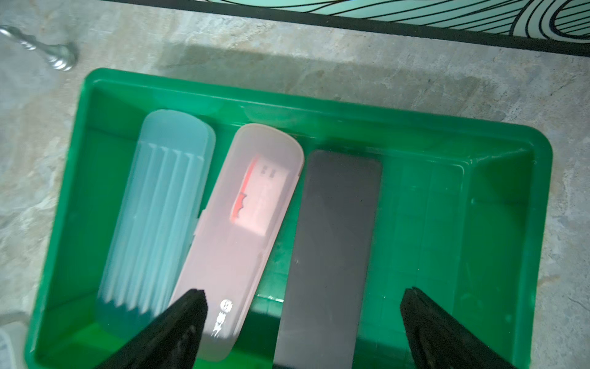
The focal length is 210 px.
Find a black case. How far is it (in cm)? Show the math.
Position in the image: (338, 224)
Endpoints: (291, 258), (367, 270)
Size in pixels = √((367 - 291)² + (270 - 258)²) = 77 px
Actual size ≈ 6.9 cm
Depth = focal length × actual size / size in pixels = 210 × 6.9 / 77 = 18.8 cm
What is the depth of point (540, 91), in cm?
20.7
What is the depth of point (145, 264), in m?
0.219
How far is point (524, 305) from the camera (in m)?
0.136
